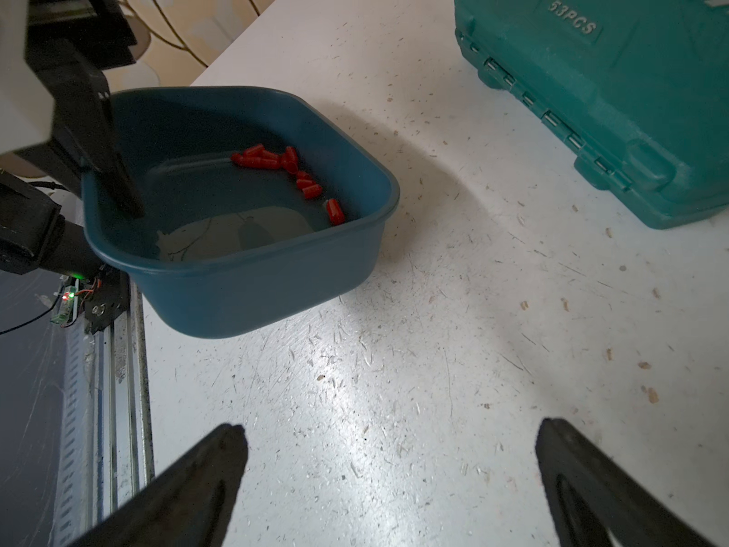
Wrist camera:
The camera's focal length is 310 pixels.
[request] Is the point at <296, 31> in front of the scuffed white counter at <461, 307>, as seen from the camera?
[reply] No.
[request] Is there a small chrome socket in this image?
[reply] No.
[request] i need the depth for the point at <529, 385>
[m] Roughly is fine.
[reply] It's about 0.19 meters away.
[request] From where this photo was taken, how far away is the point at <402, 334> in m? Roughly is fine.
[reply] The point at <402, 334> sits about 0.23 meters away.
